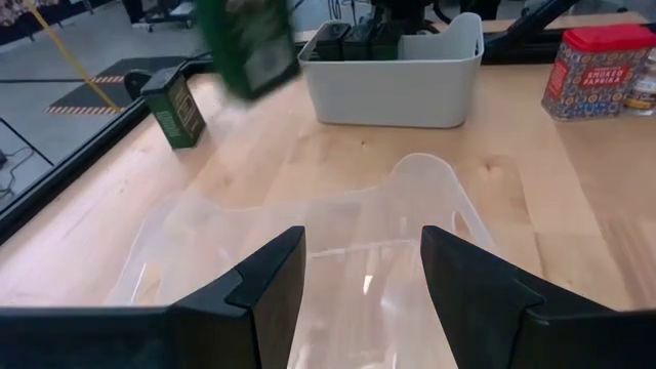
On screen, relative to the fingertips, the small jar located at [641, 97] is higher.
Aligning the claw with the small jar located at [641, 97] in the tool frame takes 301 millimetres to the right and 27 millimetres up.
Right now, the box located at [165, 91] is 342 millimetres from the gripper tips.
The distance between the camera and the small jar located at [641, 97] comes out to 330 millimetres.
